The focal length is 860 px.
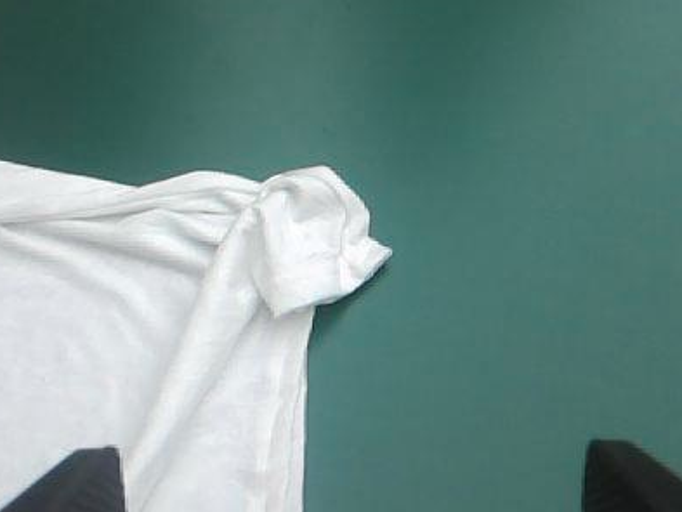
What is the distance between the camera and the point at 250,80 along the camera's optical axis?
54.2 cm

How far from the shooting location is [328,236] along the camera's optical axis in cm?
47.7

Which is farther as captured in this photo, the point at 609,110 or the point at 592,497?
the point at 609,110

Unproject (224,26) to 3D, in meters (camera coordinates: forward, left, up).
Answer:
(0.565, 0.076, 0.150)

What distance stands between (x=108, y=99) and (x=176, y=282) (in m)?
0.139

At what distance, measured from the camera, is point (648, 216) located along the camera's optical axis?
0.499 m

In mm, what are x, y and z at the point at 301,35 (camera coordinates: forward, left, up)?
(565, 26, 144)

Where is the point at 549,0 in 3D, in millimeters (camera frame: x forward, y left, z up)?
(591, -141, 173)

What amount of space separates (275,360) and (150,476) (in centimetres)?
8.5

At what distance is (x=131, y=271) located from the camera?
46.4 cm

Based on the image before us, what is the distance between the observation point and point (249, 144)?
0.515 meters

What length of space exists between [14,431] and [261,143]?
216 millimetres

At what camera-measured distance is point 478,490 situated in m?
0.410

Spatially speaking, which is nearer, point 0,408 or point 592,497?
point 592,497

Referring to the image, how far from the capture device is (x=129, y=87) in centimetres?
53.5

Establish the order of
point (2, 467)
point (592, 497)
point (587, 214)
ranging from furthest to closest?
point (587, 214), point (2, 467), point (592, 497)

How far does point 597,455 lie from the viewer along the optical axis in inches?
4.51

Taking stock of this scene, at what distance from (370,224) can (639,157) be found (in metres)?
0.172

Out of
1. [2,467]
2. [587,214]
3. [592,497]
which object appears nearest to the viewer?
[592,497]

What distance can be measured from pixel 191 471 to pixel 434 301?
0.512 feet

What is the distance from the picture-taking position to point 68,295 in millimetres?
452

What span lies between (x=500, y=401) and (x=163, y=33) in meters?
0.319

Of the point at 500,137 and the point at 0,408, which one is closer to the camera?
the point at 0,408
